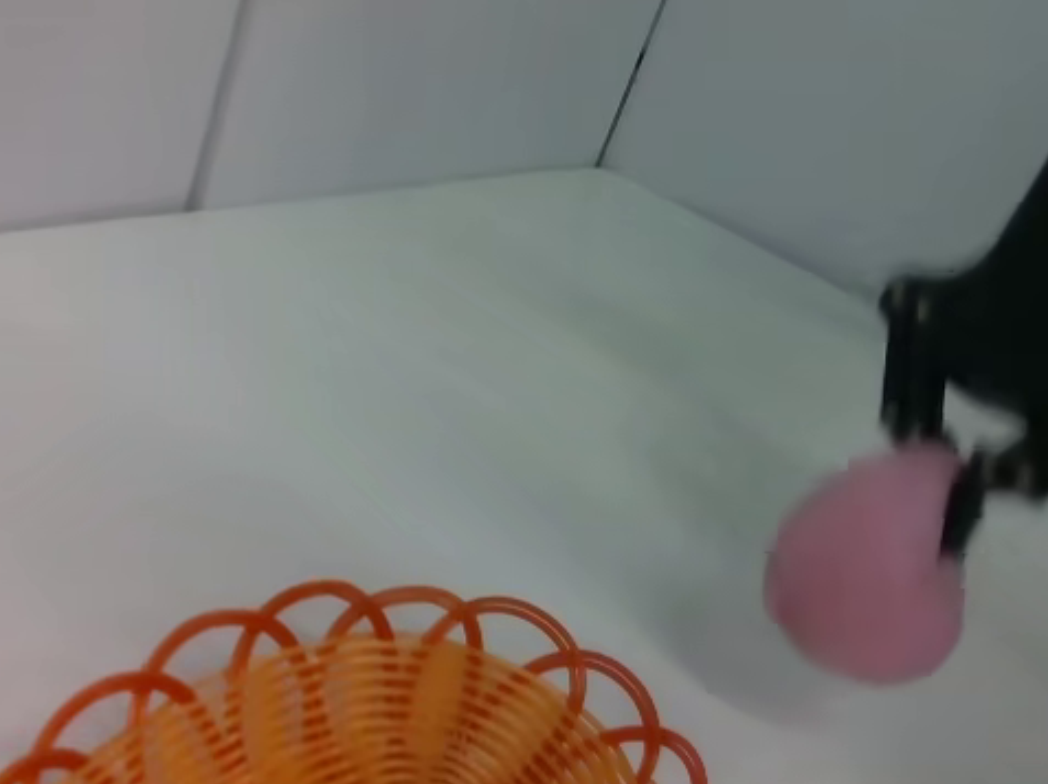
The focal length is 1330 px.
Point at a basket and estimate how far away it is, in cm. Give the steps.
Location: (374, 760)
Edge pixels: (36, 743), (686, 743)
Span in pixels = 686 − 36 = 650 px
True span ≈ 17.2 cm
Depth = focal length × true span ÷ span in pixels = 1330 × 17.2 ÷ 650 = 35.2 cm
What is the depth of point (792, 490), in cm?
59.7
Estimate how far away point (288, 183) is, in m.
0.664
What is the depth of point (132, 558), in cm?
39.8
